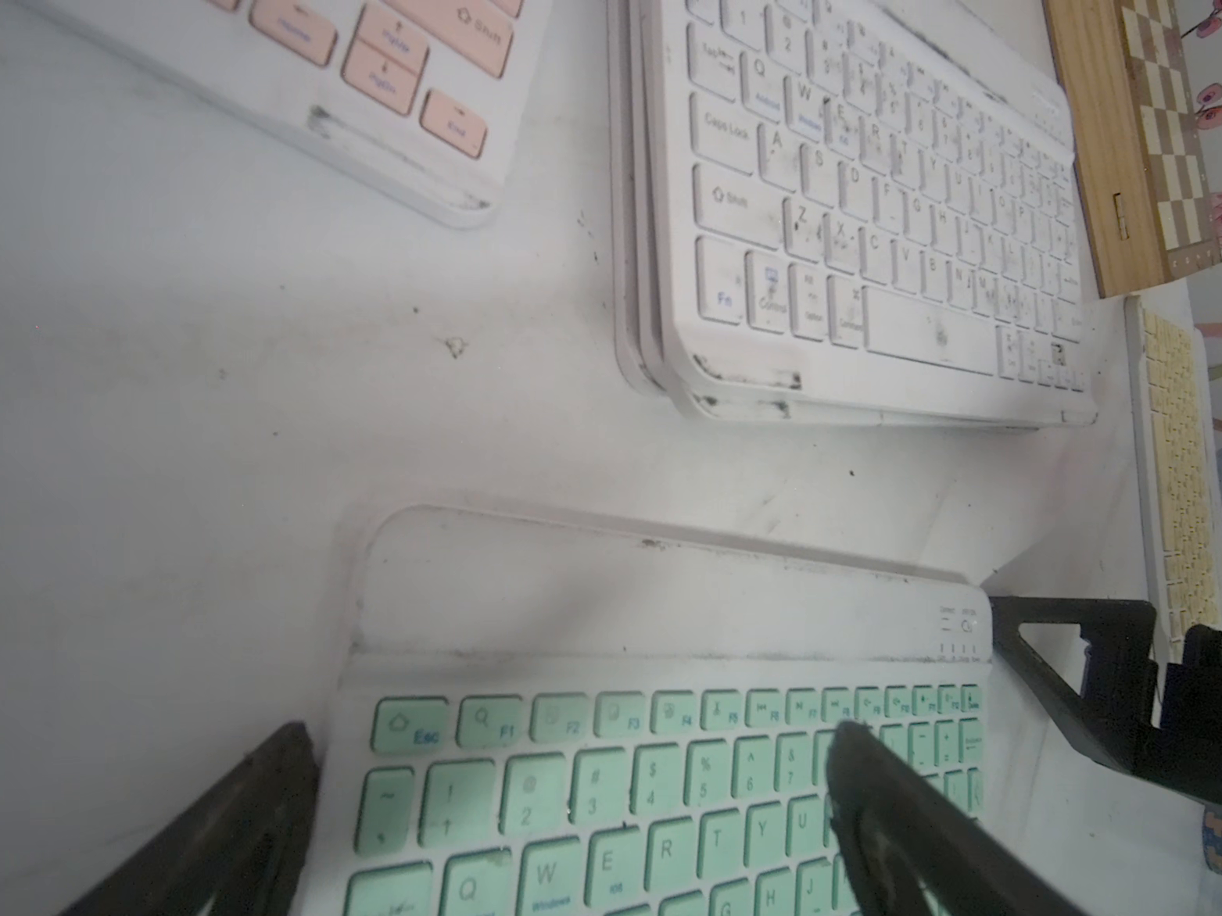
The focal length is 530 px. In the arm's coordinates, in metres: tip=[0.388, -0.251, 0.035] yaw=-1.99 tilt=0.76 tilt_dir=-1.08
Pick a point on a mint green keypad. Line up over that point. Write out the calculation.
Mint green keypad: at (642, 812)
Spot straight below the gripper: (522, 714)
Error right in the image ≈ 0.032 m
Error up in the image ≈ -0.026 m
Image right, in the arm's axes = (cos(yaw), sin(yaw)) = (cos(-1.99), sin(-1.99)) = (-0.407, -0.913)
Image up, in the arm's axes = (-sin(yaw), cos(yaw)) = (0.913, -0.407)
Move = error right × image right + error up × image up = 0.032 × (-0.407, -0.913) + (-0.026) × (0.913, -0.407) = (-0.037, -0.019) m
Target = tip + move = (0.388, -0.251) + (-0.037, -0.019) = (0.351, -0.270) m
Length of the move = √((-0.037)² + (-0.019)²) = 0.042 m
Lined up before the move (within 0.02 m)? 0.042 ≥ 0.02, so no
